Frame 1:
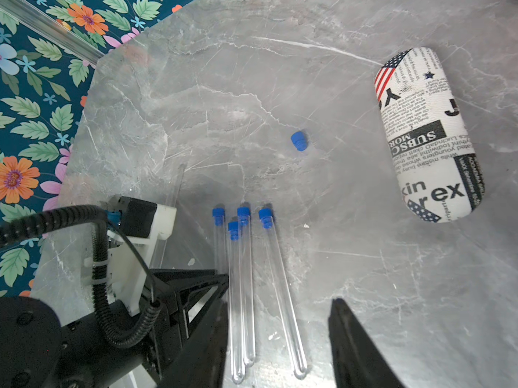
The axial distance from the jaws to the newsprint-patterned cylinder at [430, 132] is 5.4 in.
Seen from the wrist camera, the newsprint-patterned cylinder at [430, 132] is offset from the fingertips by 5.2 in to the right.
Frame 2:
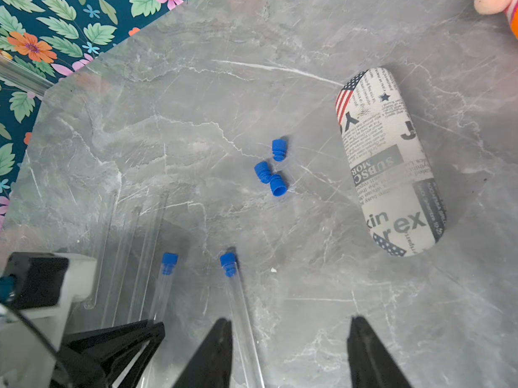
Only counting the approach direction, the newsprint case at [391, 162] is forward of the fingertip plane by 5.3 in.
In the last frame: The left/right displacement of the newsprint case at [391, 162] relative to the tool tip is 3.3 in to the right.
